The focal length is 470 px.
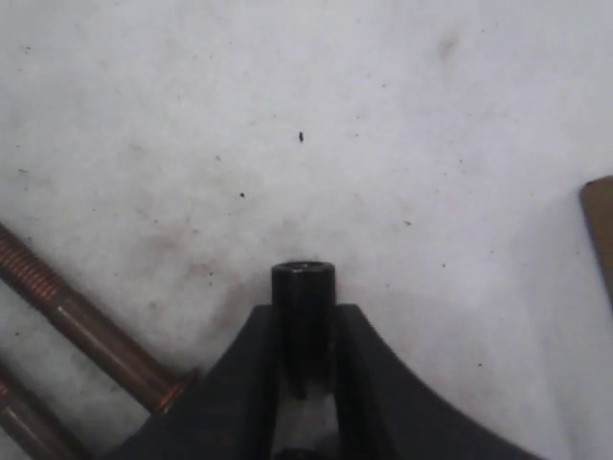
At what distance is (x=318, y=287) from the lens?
4.55 inches

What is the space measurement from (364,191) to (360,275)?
24 mm

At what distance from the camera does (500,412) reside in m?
0.140

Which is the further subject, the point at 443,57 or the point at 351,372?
the point at 443,57

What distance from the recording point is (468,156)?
0.462 feet

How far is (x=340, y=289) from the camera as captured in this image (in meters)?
0.133

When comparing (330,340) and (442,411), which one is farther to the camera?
(330,340)

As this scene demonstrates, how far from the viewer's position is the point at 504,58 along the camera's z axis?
0.143m

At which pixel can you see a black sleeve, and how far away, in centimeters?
(304, 283), 11.5 centimeters

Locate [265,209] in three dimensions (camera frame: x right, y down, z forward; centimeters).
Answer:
(-1.1, 0.1, 13.0)

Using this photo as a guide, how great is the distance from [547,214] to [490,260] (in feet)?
0.076

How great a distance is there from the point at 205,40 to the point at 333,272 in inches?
2.82

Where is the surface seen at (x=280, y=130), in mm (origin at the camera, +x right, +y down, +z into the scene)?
(-8, -21, 132)

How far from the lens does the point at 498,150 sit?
14.2 cm

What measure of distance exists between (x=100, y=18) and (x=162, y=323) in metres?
0.082

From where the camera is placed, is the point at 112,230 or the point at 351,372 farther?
the point at 112,230

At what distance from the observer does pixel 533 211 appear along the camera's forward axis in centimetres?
14.4

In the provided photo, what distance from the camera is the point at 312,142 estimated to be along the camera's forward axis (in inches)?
5.24
